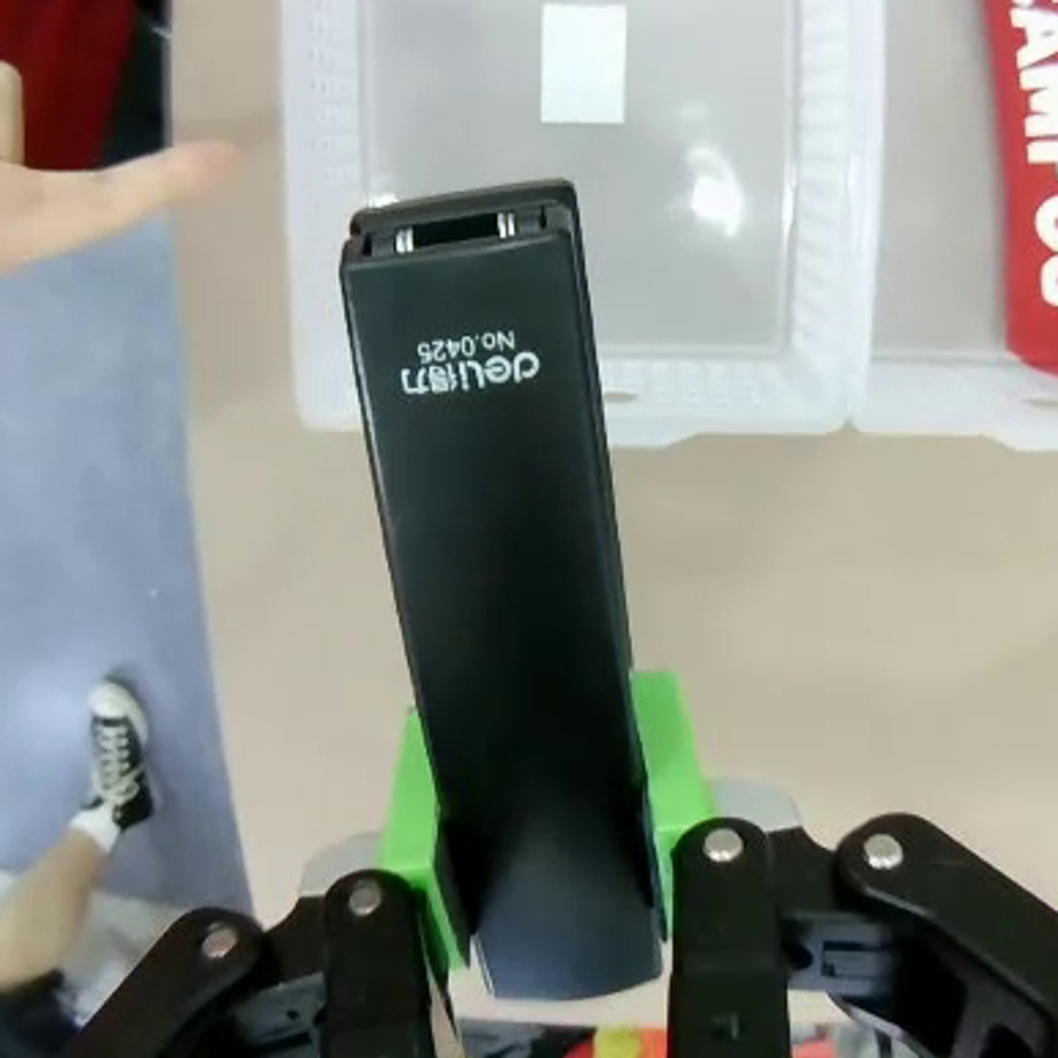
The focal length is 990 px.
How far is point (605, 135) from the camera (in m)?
0.41
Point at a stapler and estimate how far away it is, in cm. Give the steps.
Position in the image: (498, 591)
Edge pixels: (397, 610), (623, 582)
Size in the image = √((623 - 397)² + (610 - 582)²) = 228 px
Physical size ≈ 2.7 cm
Depth = focal length · physical size / size in the image = 990 · 2.7 / 228 = 11.7 cm
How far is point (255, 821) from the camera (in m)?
0.54
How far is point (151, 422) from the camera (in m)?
1.41
